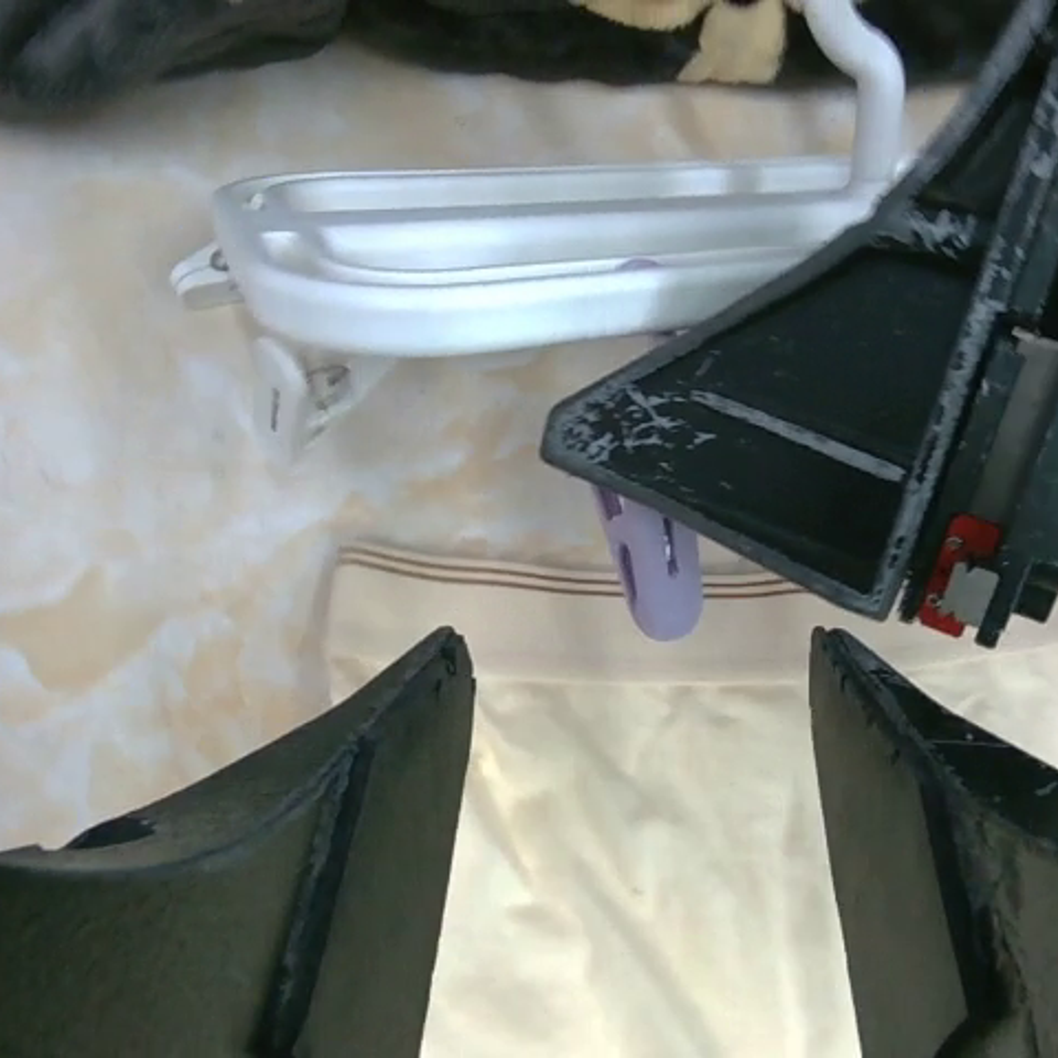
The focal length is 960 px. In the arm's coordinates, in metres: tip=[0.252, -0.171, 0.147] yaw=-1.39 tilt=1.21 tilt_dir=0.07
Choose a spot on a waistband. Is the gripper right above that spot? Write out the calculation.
Waistband: pixel (571, 587)
Going straight down, the gripper lands at: (512, 740)
Error right in the picture: about 0.017 m
Error up in the picture: about 0.046 m
Picture right, in the arm's axes = (cos(yaw), sin(yaw)) = (cos(-1.39), sin(-1.39)) = (0.180, -0.984)
Picture up, in the arm's axes = (-sin(yaw), cos(yaw)) = (0.984, 0.180)
Move = error right * picture right + error up * picture up = 0.017 * (0.180, -0.984) + 0.046 * (0.984, 0.180) = (0.048, -0.008) m
Goal = tip + move = (0.252, -0.171) + (0.048, -0.008) = (0.300, -0.179) m
Distance to move = sqrt(0.048^2 + (-0.008)^2) = 0.049 m
Lined up (within 0.02 m)? 0.049 >= 0.02, so no
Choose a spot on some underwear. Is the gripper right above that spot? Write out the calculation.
Underwear: pixel (662, 860)
Going straight down, the gripper lands at: (512, 740)
Error right in the picture: about 0.045 m
Error up in the picture: about -0.033 m
Picture right, in the arm's axes = (cos(yaw), sin(yaw)) = (cos(-1.39), sin(-1.39)) = (0.180, -0.984)
Picture up, in the arm's axes = (-sin(yaw), cos(yaw)) = (0.984, 0.180)
Move = error right * picture right + error up * picture up = 0.045 * (0.180, -0.984) + (-0.033) * (0.984, 0.180) = (-0.024, -0.050) m
Goal = tip + move = (0.252, -0.171) + (-0.024, -0.050) = (0.228, -0.221) m
Distance to move = sqrt((-0.024)^2 + (-0.050)^2) = 0.055 m
Lined up (within 0.02 m)? 0.055 >= 0.02, so no
